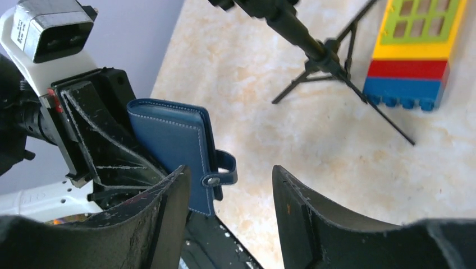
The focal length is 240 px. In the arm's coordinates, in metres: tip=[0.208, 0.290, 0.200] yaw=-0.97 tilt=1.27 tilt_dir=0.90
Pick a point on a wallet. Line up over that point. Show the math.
Wallet: pixel (170, 123)
Going straight down, the gripper lands at: (346, 187)
Error right in the image: about -0.050 m
Error up in the image: about 0.038 m
Image right, in the arm's axes = (cos(yaw), sin(yaw)) = (cos(-0.97), sin(-0.97)) = (0.565, -0.825)
Image up, in the arm's axes = (-sin(yaw), cos(yaw)) = (0.825, 0.565)
Move = error right * image right + error up * image up = -0.050 * (0.565, -0.825) + 0.038 * (0.825, 0.565) = (0.003, 0.063) m
New position = tip + move = (0.208, 0.290) + (0.003, 0.063) = (0.211, 0.353) m
Length of the move = sqrt(0.003^2 + 0.063^2) = 0.063 m
Lined up already (within 0.02 m)? 0.063 >= 0.02, so no
